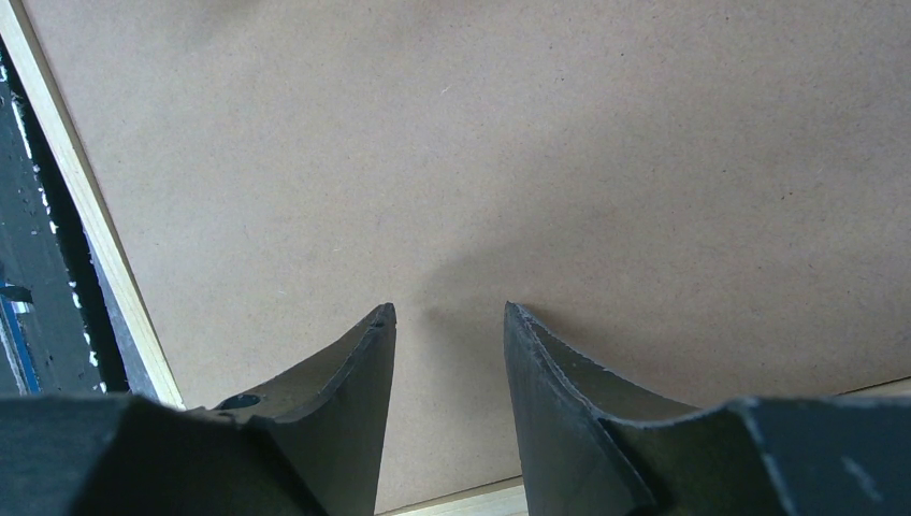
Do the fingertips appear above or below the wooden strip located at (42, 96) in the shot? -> below
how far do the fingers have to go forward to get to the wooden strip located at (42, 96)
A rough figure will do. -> around 12 centimeters
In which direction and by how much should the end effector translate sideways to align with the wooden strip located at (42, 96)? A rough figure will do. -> left: 20 centimeters
